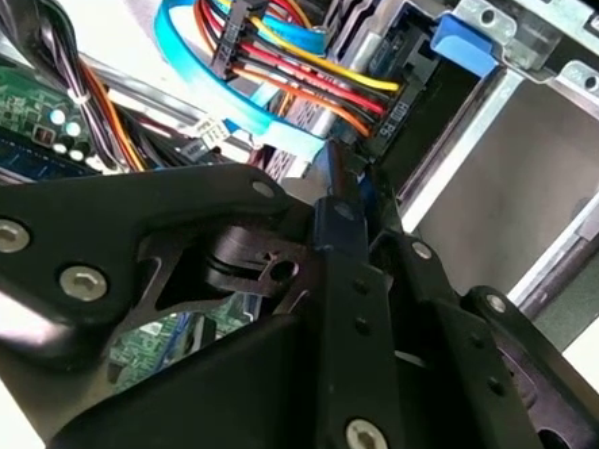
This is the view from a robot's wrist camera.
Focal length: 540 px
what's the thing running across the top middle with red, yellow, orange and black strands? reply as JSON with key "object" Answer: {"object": "bundle of power cables"}
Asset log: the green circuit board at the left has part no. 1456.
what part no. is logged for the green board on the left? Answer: part no. 1456
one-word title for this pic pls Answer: Teardown
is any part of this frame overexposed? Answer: Yes, the white areas at the left and right edges are blown out.
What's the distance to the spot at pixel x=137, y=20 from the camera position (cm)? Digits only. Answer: 28.5
